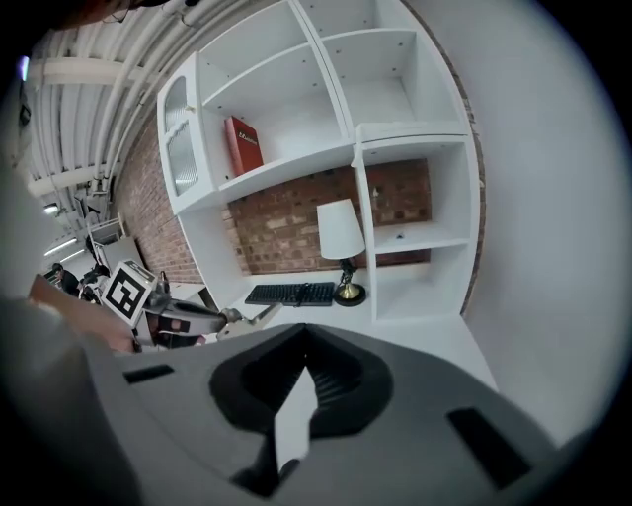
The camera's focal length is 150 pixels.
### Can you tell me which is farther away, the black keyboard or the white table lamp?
black keyboard

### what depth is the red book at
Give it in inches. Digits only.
17.2

